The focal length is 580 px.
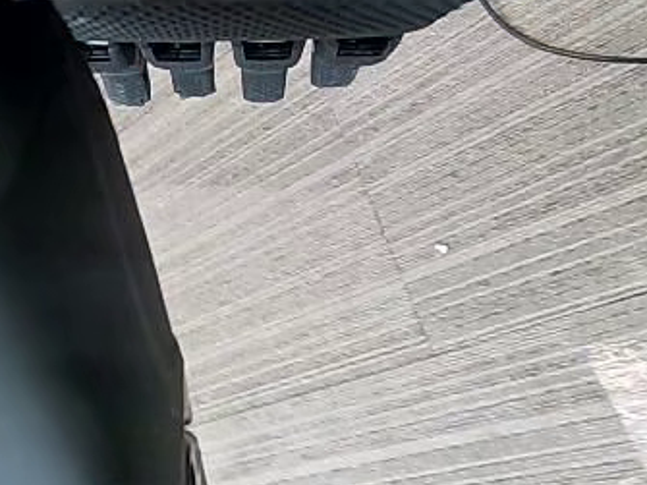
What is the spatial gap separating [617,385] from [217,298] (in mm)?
503

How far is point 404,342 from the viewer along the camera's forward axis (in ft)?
2.35

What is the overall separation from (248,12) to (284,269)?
73.7cm

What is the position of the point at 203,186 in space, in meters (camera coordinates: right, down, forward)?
(-0.188, -0.088, 0.886)

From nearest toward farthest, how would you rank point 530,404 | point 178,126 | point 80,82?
point 80,82 → point 530,404 → point 178,126

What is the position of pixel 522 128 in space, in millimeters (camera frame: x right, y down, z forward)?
(204, -122, 648)

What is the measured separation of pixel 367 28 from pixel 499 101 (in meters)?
0.61

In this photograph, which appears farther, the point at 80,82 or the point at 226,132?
the point at 226,132

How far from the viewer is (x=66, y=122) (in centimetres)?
5.2

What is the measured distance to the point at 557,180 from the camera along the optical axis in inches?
24.89

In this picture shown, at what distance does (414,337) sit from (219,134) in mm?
413

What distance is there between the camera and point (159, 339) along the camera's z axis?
0.216 ft

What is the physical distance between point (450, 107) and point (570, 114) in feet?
0.40

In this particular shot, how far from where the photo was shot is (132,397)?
59mm

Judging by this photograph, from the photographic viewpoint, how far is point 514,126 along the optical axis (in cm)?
65.1

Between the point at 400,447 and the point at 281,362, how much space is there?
18.5 cm

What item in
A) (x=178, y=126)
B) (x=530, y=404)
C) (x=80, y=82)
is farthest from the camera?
(x=178, y=126)

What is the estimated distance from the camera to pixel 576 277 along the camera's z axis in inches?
24.61

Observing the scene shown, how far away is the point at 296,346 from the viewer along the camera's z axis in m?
0.79

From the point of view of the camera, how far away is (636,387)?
0.60 m

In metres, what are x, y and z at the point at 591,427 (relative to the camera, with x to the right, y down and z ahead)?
(0.250, 0.174, 0.621)

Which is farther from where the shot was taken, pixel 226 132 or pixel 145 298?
pixel 226 132

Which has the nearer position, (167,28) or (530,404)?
(167,28)
